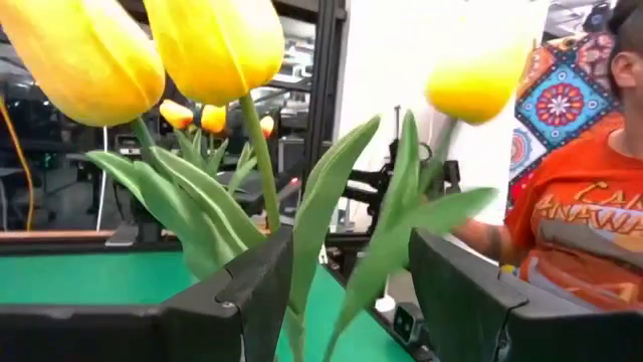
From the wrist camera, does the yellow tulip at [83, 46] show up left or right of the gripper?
The yellow tulip at [83, 46] is positioned to the gripper's left.

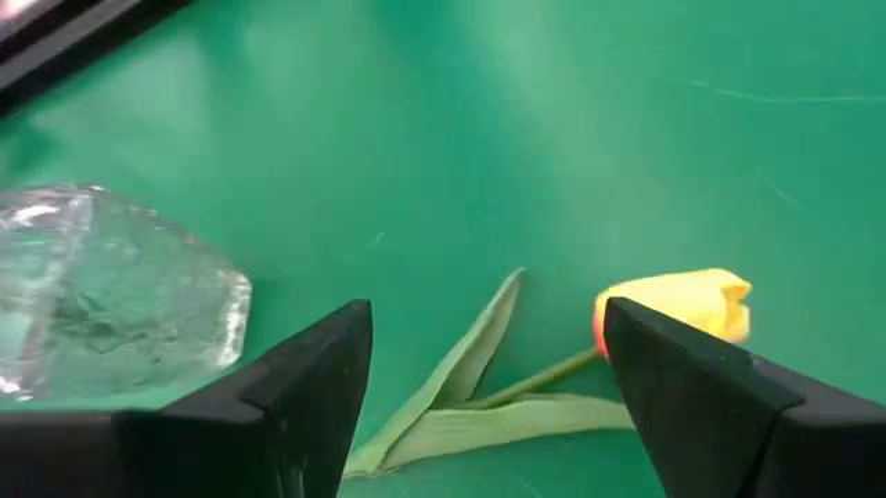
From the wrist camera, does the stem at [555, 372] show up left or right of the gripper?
The stem at [555, 372] is positioned to the gripper's right.

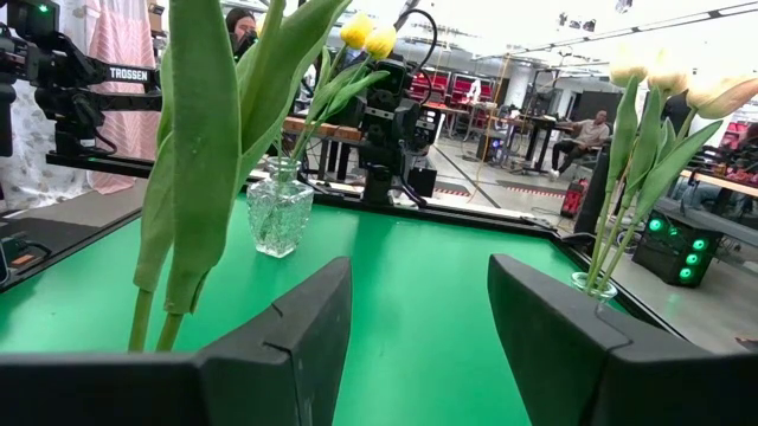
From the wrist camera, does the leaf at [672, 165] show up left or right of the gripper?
The leaf at [672, 165] is positioned to the gripper's right.

